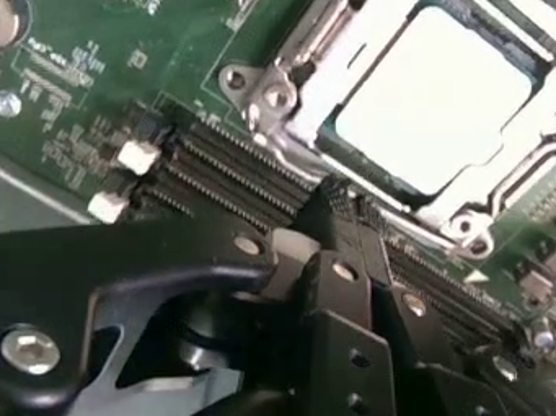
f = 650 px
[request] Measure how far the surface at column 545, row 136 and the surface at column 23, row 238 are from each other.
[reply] Somewhere around 15.1 cm.
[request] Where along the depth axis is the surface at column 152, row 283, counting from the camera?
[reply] Roughly 9.2 cm.
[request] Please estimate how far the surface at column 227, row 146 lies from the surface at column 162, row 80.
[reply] The distance is about 2.6 cm.
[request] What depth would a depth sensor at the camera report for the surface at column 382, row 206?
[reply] The surface at column 382, row 206 sits about 20.0 cm away.
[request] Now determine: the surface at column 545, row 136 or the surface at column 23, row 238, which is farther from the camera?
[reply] The surface at column 545, row 136 lies farther out.
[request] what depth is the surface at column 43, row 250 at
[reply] Roughly 8.6 cm.
